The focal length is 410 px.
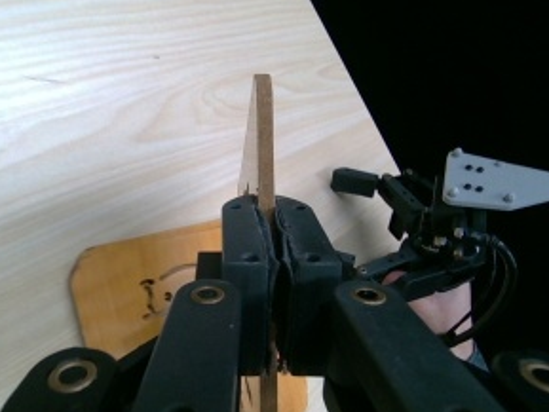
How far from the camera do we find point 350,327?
69mm

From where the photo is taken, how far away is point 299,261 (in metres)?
0.083

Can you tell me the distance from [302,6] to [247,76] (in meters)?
0.158

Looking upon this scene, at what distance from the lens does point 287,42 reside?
0.433m

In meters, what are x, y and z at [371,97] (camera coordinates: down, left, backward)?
(-0.152, -0.134, -0.600)

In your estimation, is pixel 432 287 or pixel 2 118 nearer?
pixel 2 118

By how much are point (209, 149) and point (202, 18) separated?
12.8cm

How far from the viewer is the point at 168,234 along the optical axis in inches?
10.41

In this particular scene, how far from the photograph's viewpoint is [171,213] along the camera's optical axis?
0.277 m

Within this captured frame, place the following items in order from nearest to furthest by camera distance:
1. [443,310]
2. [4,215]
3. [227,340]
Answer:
[227,340] < [4,215] < [443,310]

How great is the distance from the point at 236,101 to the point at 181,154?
0.085m

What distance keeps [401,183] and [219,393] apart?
35.9 cm

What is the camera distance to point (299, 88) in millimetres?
422

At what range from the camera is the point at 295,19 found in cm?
45.5

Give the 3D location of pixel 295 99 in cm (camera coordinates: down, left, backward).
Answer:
(-10.4, -1.9, -41.1)

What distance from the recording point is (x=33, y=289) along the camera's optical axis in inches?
8.04

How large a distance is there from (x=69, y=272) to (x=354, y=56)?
0.494 m

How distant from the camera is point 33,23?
0.250 metres

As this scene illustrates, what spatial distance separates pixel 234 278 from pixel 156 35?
29.1 cm

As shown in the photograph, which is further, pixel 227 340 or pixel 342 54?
pixel 342 54

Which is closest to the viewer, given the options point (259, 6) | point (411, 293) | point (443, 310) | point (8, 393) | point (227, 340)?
point (227, 340)

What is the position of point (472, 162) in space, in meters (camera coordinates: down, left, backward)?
(-0.031, -0.139, -0.309)
